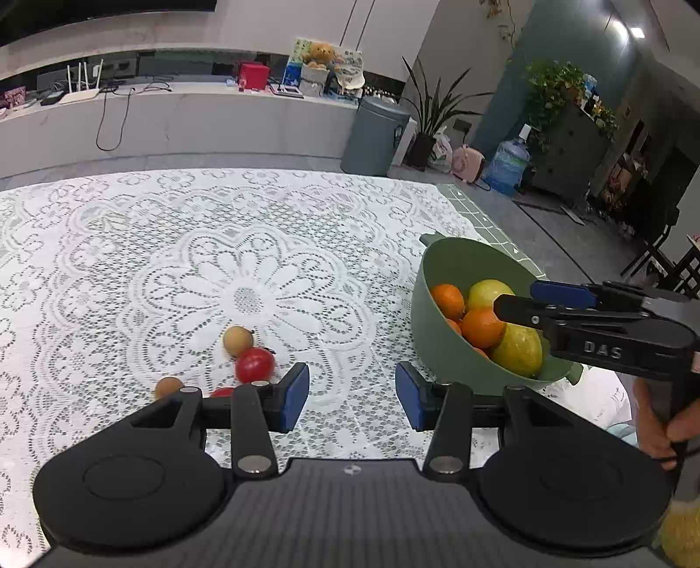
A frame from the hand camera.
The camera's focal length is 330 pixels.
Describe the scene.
A table covered with a white lace cloth holds a few small red and tan round items and a green bowl of orange and yellow fruit. A black gripper with blue-tipped jaws is in the foreground, and another gripper marked DAS reaches in from the right, near a person's hand. Behind the table are a long white counter, a bin, plants and a large water bottle.
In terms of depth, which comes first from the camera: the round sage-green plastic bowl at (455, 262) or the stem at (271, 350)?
stem
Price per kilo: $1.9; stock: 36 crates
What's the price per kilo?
$1.9
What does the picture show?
It shows two black grippers at a lace-covered table with a green bowl of fruit and some loose round produce.
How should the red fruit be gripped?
Gently, with light pressure.
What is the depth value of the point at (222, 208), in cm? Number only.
40.7
